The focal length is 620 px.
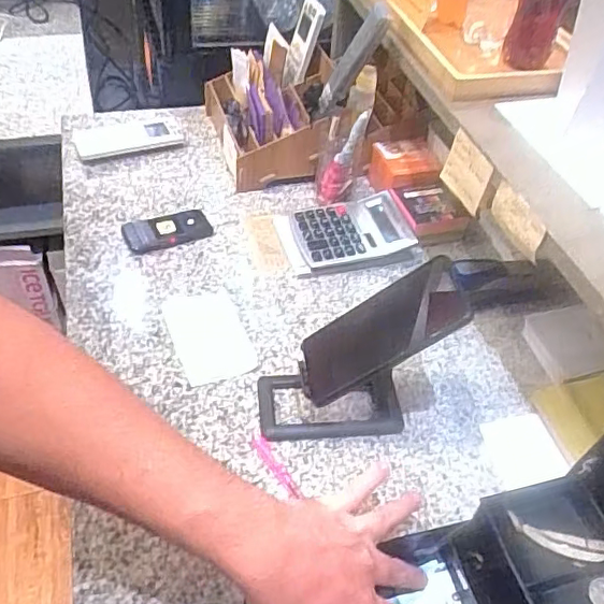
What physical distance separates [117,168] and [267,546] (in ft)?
1.969

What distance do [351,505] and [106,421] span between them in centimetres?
19.2

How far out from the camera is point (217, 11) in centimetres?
104.5

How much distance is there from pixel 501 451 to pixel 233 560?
12.49 inches

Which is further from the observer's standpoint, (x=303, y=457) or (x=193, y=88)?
(x=193, y=88)

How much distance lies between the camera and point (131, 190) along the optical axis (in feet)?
2.612

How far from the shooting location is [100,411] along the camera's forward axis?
13.74 inches

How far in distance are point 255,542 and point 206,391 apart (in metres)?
0.251

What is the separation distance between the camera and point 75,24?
3.756ft

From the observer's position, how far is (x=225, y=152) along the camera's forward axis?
83.4 cm

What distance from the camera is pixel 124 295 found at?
682mm

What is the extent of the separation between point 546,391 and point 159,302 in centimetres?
41.5

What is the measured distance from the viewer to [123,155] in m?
0.832

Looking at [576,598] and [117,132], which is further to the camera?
[117,132]

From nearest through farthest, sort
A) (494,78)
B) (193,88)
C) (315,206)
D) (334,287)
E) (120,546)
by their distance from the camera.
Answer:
(120,546) → (494,78) → (334,287) → (315,206) → (193,88)

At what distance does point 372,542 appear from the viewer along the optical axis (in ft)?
1.460

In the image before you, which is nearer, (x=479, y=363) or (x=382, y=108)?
(x=479, y=363)

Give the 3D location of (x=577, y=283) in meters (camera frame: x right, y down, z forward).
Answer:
(0.218, -0.015, 0.490)

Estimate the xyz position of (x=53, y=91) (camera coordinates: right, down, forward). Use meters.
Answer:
(-0.395, -0.333, 0.983)

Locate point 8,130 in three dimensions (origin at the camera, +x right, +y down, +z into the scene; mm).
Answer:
(-443, -258, 934)

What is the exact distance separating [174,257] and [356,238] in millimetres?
215

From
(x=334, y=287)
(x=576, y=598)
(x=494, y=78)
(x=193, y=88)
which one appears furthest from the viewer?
(x=193, y=88)

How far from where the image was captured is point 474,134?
0.615 meters
